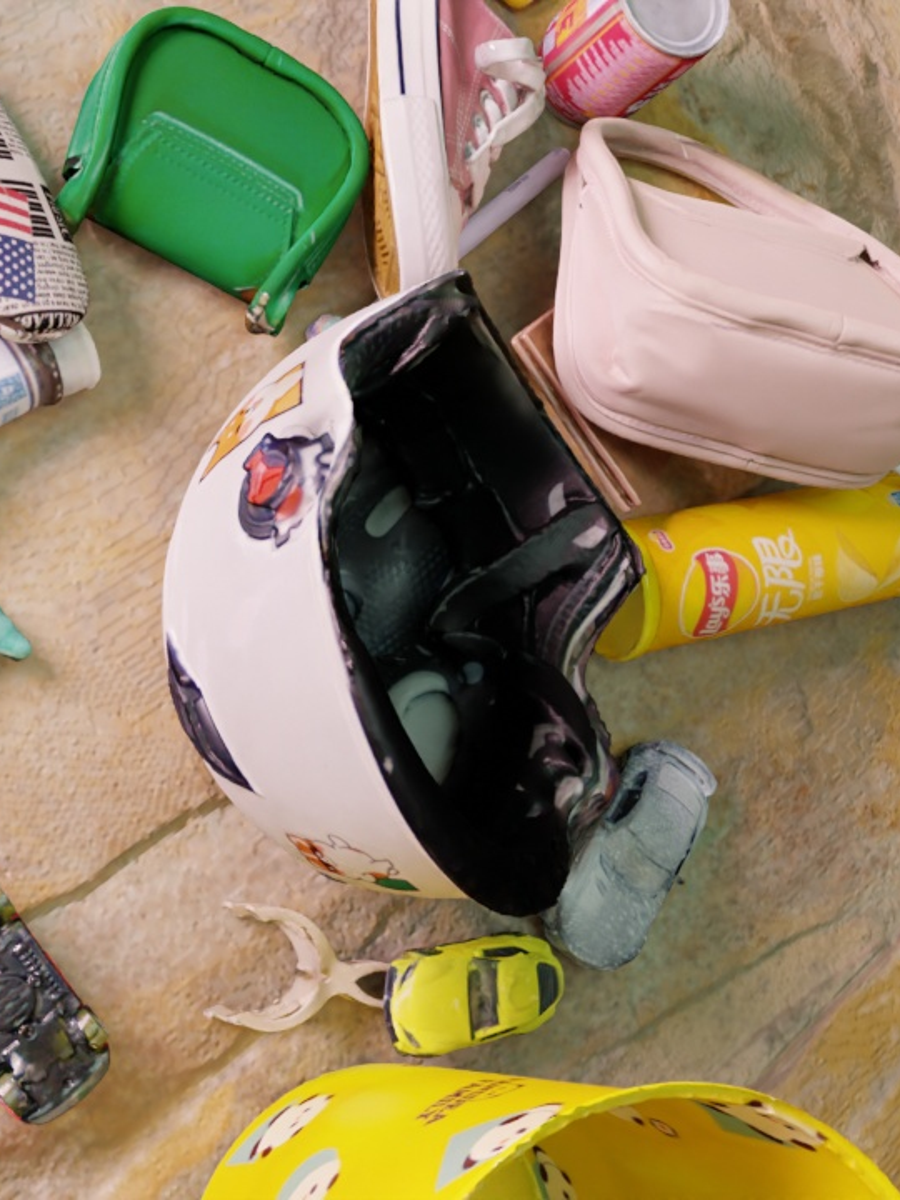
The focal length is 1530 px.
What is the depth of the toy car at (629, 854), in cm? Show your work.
Opposite edges: (686, 748), (577, 962)
Actual size ≈ 11.9 cm
Size in the image = √((686 − 577)² + (962 − 748)²) = 240 px
Depth = focal length × actual size / size in the image = 1530 × 11.9 / 240 = 75.9 cm
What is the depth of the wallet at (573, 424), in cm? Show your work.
Opposite edges: (525, 326), (639, 515)
Actual size ≈ 11.0 cm
Size in the image = √((639 − 525)² + (515 − 326)²) = 221 px
Depth = focal length × actual size / size in the image = 1530 × 11.0 / 221 = 76.2 cm
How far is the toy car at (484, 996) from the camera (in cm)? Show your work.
Opposite edges: (383, 1010), (564, 978)
Actual size ≈ 8.5 cm
Size in the image = √((564 − 383)² + (1010 − 978)²) = 184 px
Depth = focal length × actual size / size in the image = 1530 × 8.5 / 184 = 70.7 cm
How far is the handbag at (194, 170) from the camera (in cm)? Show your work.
Opposite edges: (88, 85), (338, 233)
Actual size ≈ 13.4 cm
Size in the image = √((338 − 88)² + (233 − 85)²) = 291 px
Depth = focal length × actual size / size in the image = 1530 × 13.4 / 291 = 70.5 cm
